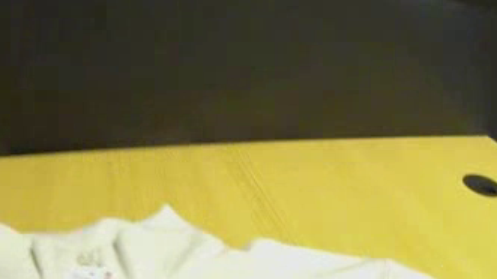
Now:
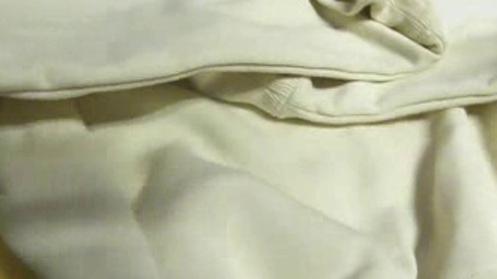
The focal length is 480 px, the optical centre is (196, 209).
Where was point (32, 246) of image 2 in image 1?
out of view
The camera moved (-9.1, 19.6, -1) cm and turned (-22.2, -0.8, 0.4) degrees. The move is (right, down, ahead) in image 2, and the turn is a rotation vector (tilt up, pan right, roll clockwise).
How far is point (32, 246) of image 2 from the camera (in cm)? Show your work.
Same point in image 1: out of view, so can't triangulate
Depth ≈ 14.9 cm
